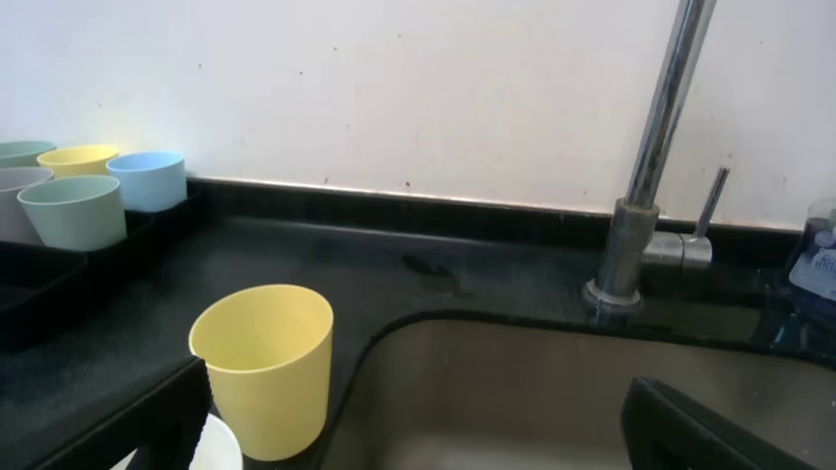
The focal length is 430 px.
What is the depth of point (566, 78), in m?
0.43
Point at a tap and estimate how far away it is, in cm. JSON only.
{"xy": [640, 246], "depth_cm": 37.5}
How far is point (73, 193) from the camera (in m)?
0.41
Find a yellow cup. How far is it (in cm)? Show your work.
Position in the image: (259, 337)
Edge pixels: (243, 290), (312, 441)
Size in pixels = √((312 - 243)² + (441 - 290)²) = 166 px
Actual size ≈ 10.0 cm
Depth = focal length × actual size / size in pixels = 430 × 10.0 / 166 = 25.9 cm
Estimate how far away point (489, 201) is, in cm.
49.8
